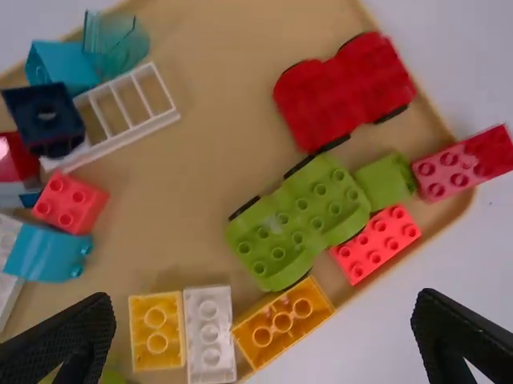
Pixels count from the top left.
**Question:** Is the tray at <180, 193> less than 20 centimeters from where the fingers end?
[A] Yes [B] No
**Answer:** A

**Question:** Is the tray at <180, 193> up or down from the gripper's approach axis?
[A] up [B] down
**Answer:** B

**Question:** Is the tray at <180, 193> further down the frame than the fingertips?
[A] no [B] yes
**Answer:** A

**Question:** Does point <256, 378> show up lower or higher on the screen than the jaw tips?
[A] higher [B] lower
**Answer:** B

